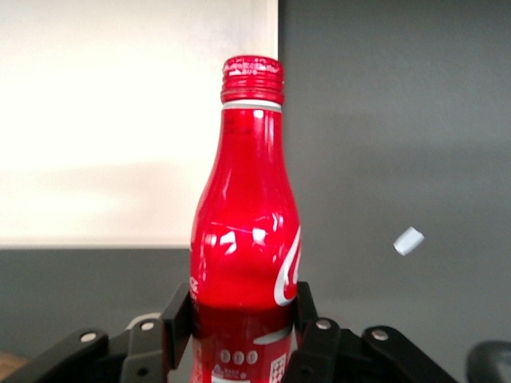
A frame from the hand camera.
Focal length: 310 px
- checking depth order, the coke bottle or the small white scrap nearer the camera? Answer in a sentence.
- In this photo, of the coke bottle and the small white scrap, the one closer to the camera is the coke bottle.
- Longest side of the small white scrap — how long? No need to be exact. Answer in a sentence.
- Along its longest axis, the small white scrap measures 3 centimetres.
- What gripper opening do I need for the cap? No need to be exact. Answer in a sentence.
- The span of the cap from edge to edge is 2 centimetres.
